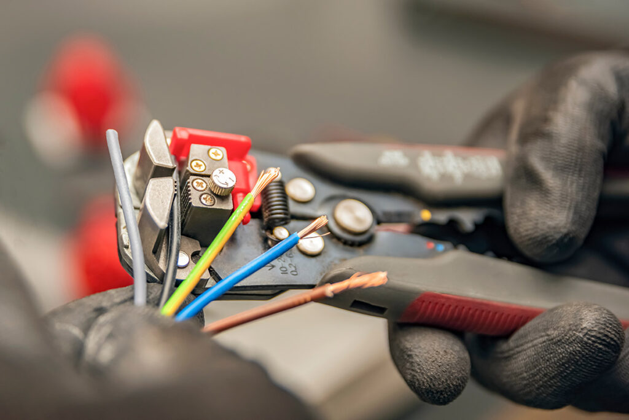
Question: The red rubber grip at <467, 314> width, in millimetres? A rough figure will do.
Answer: My estimate is 11 mm.

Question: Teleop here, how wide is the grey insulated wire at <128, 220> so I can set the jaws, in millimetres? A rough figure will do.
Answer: Around 3 mm across.

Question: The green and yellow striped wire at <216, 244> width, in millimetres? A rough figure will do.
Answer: It's about 3 mm across.

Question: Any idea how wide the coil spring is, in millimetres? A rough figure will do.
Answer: Around 8 mm, I'd say.

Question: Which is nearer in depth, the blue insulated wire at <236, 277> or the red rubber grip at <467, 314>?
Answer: It looks like the blue insulated wire is nearer.

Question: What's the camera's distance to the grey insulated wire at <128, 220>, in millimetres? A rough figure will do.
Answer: The depth is 172 mm.

